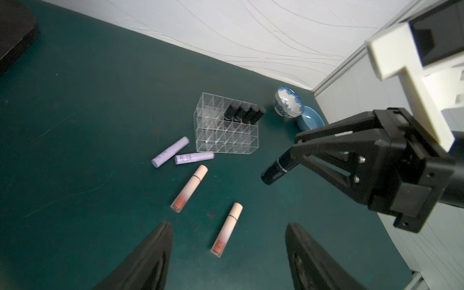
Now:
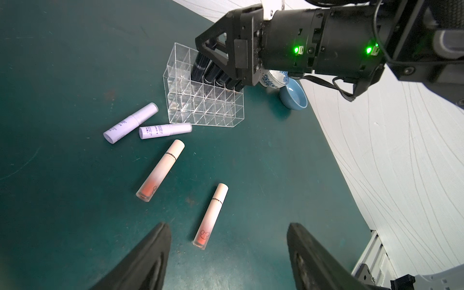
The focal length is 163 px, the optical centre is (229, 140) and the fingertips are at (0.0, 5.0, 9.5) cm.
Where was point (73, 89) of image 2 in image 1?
[134, 129]
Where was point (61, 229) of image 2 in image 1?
[123, 227]
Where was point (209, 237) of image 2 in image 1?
[224, 248]
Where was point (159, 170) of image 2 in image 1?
[188, 189]
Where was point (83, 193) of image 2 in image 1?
[137, 202]
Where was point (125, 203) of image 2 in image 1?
[163, 212]
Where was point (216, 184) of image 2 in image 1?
[232, 203]
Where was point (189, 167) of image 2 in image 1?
[211, 187]
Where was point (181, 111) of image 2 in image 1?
[205, 142]
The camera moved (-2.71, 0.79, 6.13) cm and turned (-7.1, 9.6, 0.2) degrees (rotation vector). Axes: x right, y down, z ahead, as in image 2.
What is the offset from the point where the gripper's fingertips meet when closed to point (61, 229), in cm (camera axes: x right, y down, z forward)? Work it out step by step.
Same point in image 1: (123, 227)
Lens distortion: small
Corrected for the turn = (123, 227) rotated by (7.1, -9.6, -0.2) degrees = (88, 212)
Shift in x = 88 − 61 = 27 px
Pixels from centre = 88 − 229 = -141 px
Depth = (focal length × move right − pixels from centre × move ahead) / shift = (163 × (-2.71) − (-141) × 6.13) / 27 = (-441.73 − (-864.33)) / 27 = 422.6 / 27 = 15.7 cm
Right of the camera ≈ -16.2 cm
Down from the camera ≈ 8.2 cm
From the fingertips = (right, down, depth) − fingertips = (-16.2, 8.2, 15.7) − (0.0, 5.0, 9.5) = (-16.2, 3.2, 6.2) cm
Is that point where the fingertips would close? no
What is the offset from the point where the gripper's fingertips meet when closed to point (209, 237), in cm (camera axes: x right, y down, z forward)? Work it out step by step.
Same point in image 1: (224, 248)
Lens distortion: small, but non-square pixels can throw off triangulation
Estimated depth ≈ 24.2 cm
Right of the camera ≈ -2.9 cm
Down from the camera ≈ 13.6 cm
From the fingertips = (right, down, depth) − fingertips = (-2.9, 13.6, 24.2) − (0.0, 5.0, 9.5) = (-2.9, 8.6, 14.7) cm
Is that point where the fingertips would close? no
